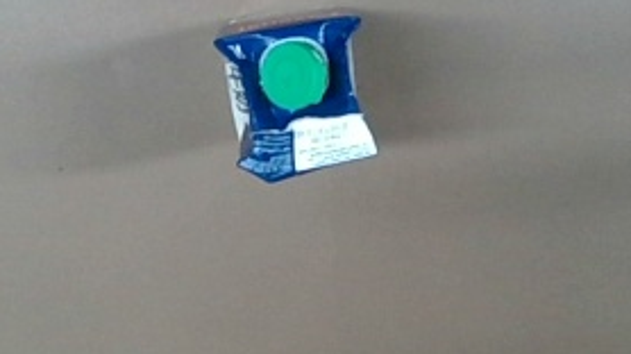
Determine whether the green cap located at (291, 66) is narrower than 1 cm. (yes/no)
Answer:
No
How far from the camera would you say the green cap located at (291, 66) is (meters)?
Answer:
0.403 m from the camera.
